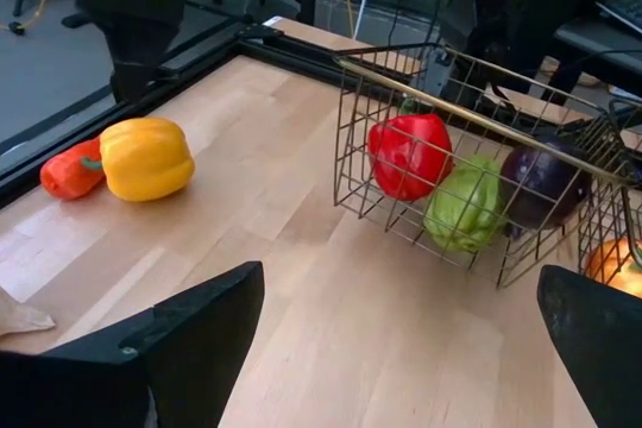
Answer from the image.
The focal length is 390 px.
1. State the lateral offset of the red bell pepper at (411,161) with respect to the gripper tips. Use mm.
33 right
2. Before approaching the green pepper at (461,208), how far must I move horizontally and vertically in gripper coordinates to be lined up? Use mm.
77 right / 52 down
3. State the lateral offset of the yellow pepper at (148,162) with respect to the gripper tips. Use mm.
203 left
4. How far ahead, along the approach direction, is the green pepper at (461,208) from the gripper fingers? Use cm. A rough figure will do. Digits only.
22
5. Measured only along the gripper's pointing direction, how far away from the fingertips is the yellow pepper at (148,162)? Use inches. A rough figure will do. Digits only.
10
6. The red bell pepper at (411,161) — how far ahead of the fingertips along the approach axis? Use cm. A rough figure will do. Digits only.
24
